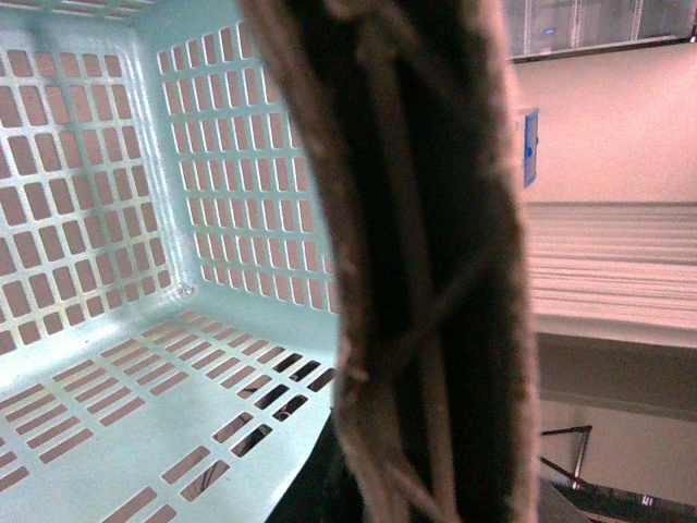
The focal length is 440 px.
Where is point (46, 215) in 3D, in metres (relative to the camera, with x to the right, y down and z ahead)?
(-0.190, -0.033, 0.271)

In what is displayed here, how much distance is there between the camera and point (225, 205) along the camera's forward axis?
0.310 m

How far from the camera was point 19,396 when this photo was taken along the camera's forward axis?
0.882 ft

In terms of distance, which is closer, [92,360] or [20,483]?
[20,483]

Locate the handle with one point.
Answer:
(413,272)

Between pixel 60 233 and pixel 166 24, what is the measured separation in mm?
150

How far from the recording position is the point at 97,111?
0.931ft

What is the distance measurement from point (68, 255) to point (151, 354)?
0.085m

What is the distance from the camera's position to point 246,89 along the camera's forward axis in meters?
0.270

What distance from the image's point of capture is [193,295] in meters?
0.350

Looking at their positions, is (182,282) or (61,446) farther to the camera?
(182,282)

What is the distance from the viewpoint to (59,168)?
272mm

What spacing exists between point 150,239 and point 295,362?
0.149m

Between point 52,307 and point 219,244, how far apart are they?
11.5cm

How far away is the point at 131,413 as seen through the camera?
0.822 ft

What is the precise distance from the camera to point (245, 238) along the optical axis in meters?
0.311

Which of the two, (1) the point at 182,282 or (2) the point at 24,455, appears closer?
(2) the point at 24,455

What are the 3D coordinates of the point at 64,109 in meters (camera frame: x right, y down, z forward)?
(-0.177, -0.099, 0.270)
